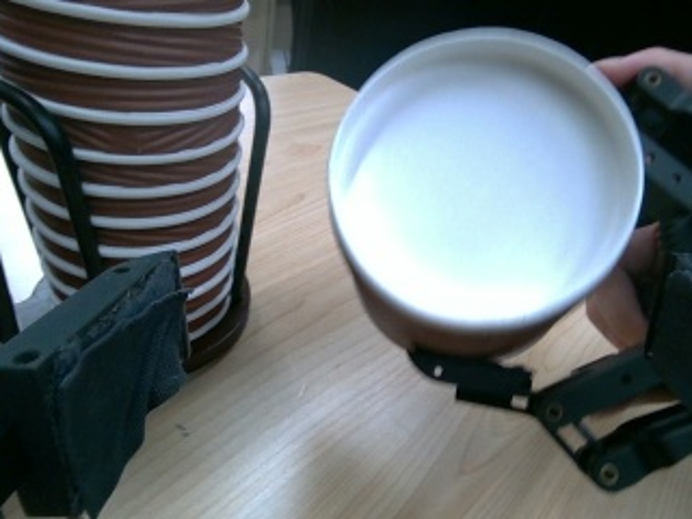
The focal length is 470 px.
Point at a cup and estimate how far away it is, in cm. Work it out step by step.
Pixel: (487, 154)
Opposite edges: (329, 192), (641, 192)
Size in pixels = 641 − 329 = 312 px
True size ≈ 6.3 cm
Depth = focal length × true size ÷ size in pixels = 470 × 6.3 ÷ 312 = 9.5 cm
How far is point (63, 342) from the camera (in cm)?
6.0
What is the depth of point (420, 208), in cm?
10.2
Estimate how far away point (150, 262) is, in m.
0.081
